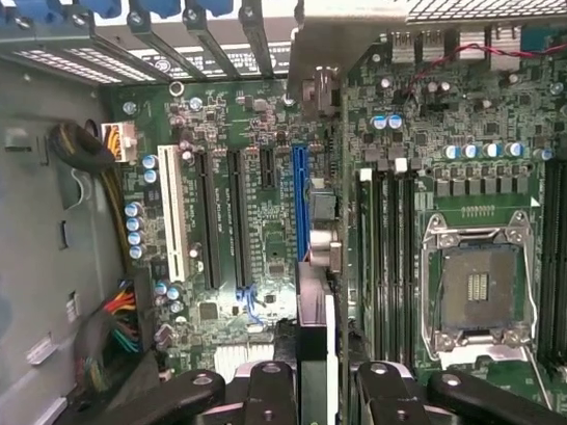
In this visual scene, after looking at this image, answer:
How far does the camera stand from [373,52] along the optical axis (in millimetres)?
245

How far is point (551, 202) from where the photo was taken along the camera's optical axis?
257 mm

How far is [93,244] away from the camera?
24.1 centimetres

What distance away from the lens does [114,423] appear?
8.2 cm

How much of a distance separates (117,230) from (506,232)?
253mm

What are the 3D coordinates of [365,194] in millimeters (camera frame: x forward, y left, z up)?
(258, -52, 11)

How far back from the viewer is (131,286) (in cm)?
25.3

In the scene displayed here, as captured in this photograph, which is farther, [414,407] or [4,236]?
[4,236]

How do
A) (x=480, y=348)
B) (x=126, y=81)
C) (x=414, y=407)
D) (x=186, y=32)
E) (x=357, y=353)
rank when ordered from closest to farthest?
1. (x=414, y=407)
2. (x=357, y=353)
3. (x=186, y=32)
4. (x=126, y=81)
5. (x=480, y=348)

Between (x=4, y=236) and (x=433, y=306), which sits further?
(x=433, y=306)

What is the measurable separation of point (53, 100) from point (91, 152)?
0.101ft

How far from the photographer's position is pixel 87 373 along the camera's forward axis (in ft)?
0.694

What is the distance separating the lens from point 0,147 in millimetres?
169

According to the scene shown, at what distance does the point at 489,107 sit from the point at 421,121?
0.041 meters

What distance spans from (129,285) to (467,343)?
0.223 meters

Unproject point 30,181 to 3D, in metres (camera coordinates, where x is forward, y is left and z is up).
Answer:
(0.188, 0.115, 0.014)

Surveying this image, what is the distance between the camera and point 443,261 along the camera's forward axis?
0.267 metres

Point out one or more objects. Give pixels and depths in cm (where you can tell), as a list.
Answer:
- gpu [316,318]
- empty CPU socket [478,287]: 27.1 cm
- motherboard [484,109]: 24.6 cm
